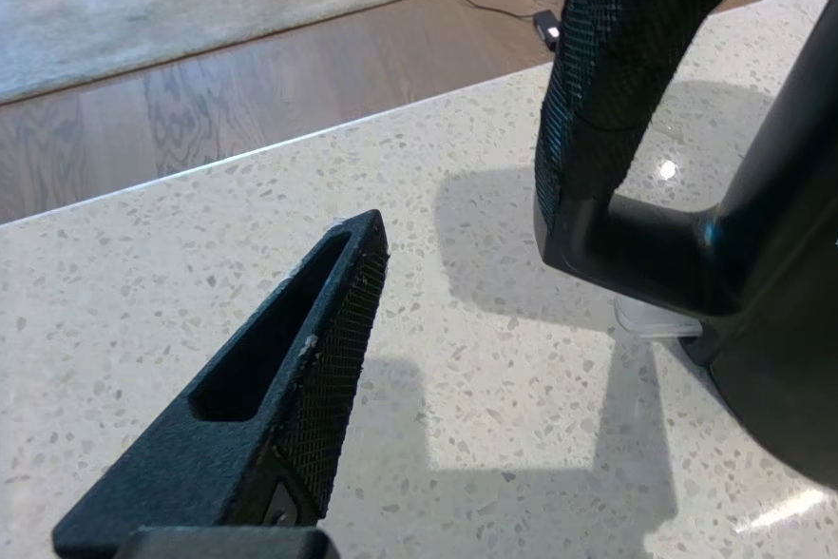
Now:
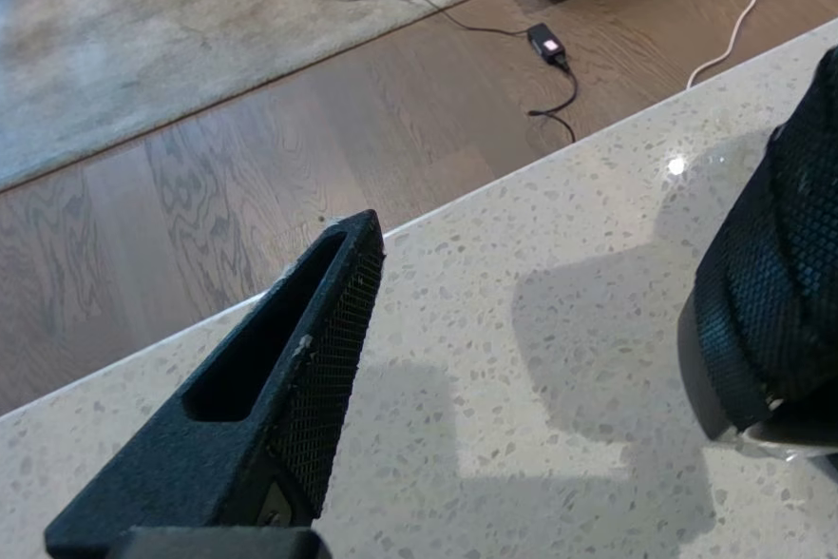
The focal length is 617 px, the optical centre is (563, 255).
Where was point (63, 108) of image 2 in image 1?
[66, 33]
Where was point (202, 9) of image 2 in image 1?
out of view
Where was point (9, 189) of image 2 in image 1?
[3, 105]
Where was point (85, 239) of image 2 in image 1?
[73, 162]
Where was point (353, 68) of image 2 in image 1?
[359, 31]
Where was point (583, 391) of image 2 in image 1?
[485, 270]
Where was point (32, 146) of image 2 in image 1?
[31, 66]
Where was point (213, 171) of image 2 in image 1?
[208, 113]
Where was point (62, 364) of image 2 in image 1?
hidden
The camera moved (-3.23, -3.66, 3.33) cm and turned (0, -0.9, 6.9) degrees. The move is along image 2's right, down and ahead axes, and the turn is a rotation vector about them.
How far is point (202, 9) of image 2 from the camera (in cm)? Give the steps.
Same point in image 1: out of view, so can't triangulate
Estimated depth ≈ 164.3 cm
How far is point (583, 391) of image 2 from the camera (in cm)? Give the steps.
Same point in image 1: (485, 270)
Lens distortion: small
Without the rotation = (485, 270) rotated by (0, 0.9, -6.9) degrees = (497, 279)
Disparity in y = 279 - 391 = -112 px
Pixels from centre = 279 - 255 = 24 px
Depth = (focal length × move down - pixels from centre × move ahead) / disparity = (617 × (-3.66) - 24 × 3.33) / (-112) = (-2258.22 - 79.92) / (-112) = -2338.14 / (-112) = 20.9 cm
